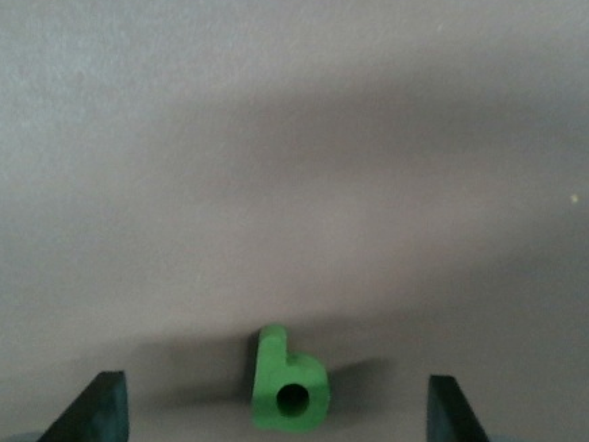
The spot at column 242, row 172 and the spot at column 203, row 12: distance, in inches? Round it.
Approx. 2 inches.
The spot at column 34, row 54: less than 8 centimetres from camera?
No.
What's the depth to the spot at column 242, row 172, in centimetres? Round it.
Approx. 16 centimetres.
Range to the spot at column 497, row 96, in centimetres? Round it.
Approx. 15 centimetres.
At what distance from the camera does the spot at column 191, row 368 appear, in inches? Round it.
Approx. 7 inches.
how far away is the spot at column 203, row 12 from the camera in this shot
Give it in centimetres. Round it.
Approx. 14 centimetres.
